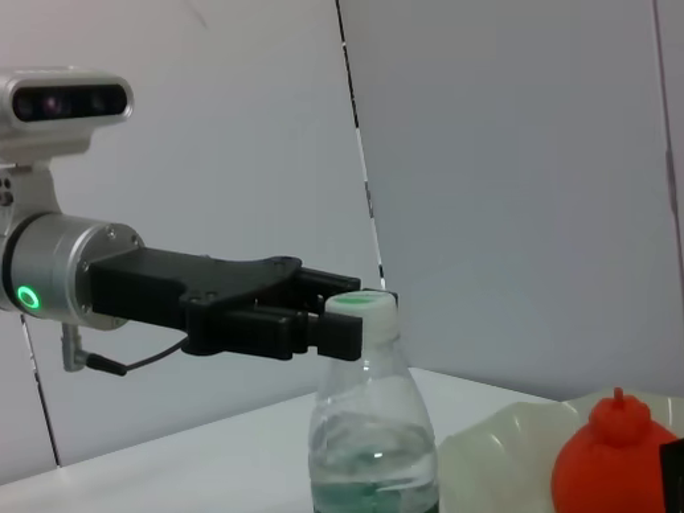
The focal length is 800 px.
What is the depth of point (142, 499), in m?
0.665
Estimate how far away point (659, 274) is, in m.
0.633
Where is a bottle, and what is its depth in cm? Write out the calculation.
Location: (372, 442)
Opposite edges: (309, 467), (436, 460)
Size in pixels = sqrt((436 - 309)^2 + (467 - 460)^2) = 127 px
Actual size: about 5.7 cm
Depth = focal length * actual size / size in pixels = 800 * 5.7 / 127 = 35.9 cm
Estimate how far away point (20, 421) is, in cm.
78.1
